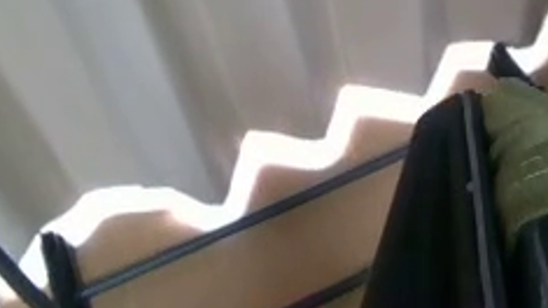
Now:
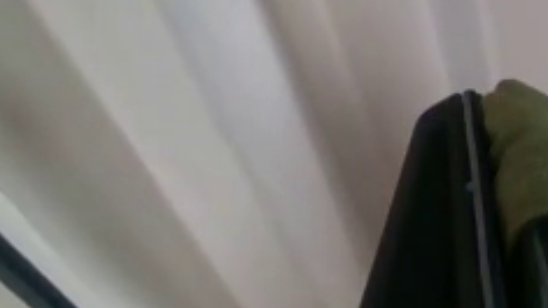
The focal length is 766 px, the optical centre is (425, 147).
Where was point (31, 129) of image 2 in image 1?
out of view
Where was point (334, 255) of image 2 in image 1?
[139, 69]
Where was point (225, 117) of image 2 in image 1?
out of view
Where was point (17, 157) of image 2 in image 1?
out of view
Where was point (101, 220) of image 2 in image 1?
out of view
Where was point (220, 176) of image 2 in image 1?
out of view
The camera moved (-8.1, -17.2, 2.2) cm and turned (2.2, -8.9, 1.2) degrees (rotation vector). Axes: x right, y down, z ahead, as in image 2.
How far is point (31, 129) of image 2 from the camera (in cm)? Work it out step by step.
Same point in image 1: out of view, so can't triangulate
Estimated depth ≈ 66.0 cm
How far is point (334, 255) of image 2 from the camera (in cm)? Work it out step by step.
Same point in image 1: (139, 69)
Lens distortion: small
Corrected for the turn = (139, 69) rotated by (-2.2, 8.9, -1.2) degrees = (268, 106)
Parallax in y = 106 − 255 = -149 px
Pixels from centre = 106 − 147 = -41 px
Depth = (focal length × move down − pixels from centre × move ahead) / parallax = (766 × (-17.2) − (-41) × 2.2) / (-149) = (-13175.2 − (-90.2)) / (-149) = -13085 / (-149) = 87.8 cm
